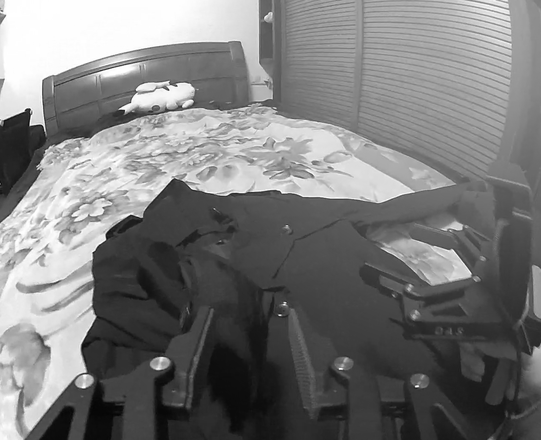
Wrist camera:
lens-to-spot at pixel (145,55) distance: 1.35 meters
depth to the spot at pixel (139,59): 1.34 meters
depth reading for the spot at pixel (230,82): 1.68 meters
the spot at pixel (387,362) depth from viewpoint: 0.23 meters
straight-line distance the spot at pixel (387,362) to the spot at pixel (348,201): 0.31 meters
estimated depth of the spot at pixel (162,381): 0.06 meters
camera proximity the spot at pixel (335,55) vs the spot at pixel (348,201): the spot at pixel (348,201)
